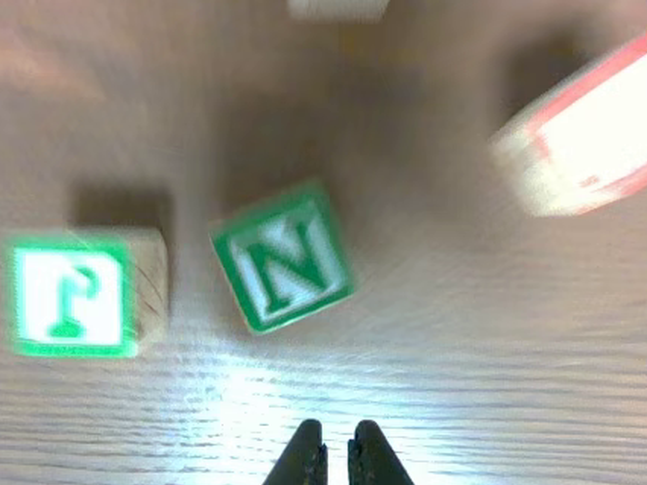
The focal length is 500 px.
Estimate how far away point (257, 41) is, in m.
0.145
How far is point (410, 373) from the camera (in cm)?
15.8
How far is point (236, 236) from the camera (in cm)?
12.1
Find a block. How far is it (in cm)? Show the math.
Pixel: (277, 244)
Endpoints: (262, 204), (310, 314)
Size in pixels = sqrt((310 - 262)**2 + (314 - 204)**2) = 120 px
Physical size ~ 2.9 cm
Depth = focal length * physical size / size in pixels = 500 * 2.9 / 120 = 12.1 cm
